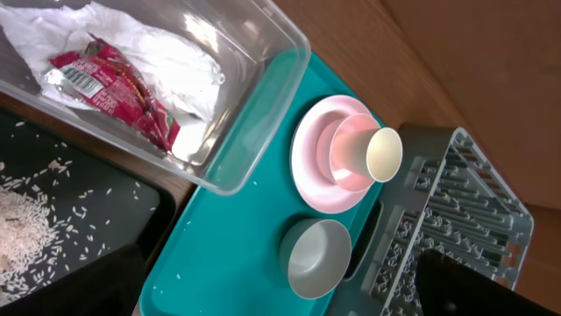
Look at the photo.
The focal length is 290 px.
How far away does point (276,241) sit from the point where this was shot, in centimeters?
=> About 42.8 cm from the camera.
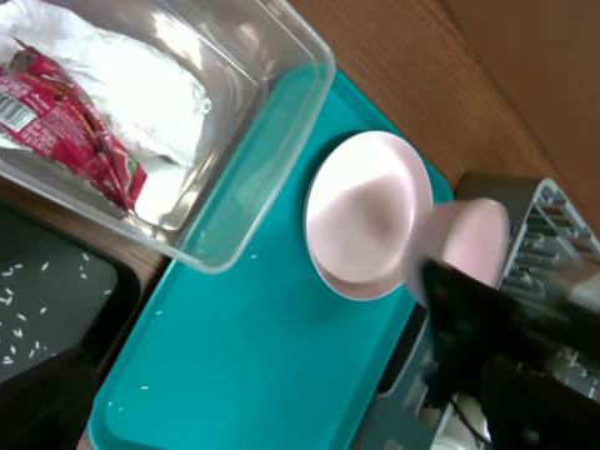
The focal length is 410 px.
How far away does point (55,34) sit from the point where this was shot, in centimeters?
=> About 26.2 cm from the camera.
